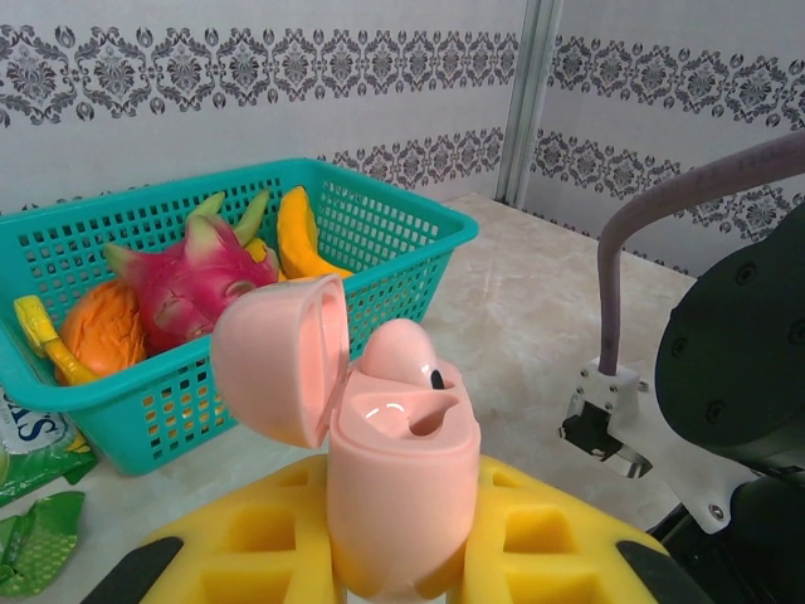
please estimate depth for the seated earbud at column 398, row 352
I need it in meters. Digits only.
0.085
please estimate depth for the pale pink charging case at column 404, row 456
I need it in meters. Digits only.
0.057
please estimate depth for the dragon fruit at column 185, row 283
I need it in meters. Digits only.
0.347
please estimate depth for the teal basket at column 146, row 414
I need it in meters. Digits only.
0.277
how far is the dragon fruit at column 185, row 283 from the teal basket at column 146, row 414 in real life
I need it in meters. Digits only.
0.104
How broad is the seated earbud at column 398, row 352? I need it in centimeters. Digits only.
1.2
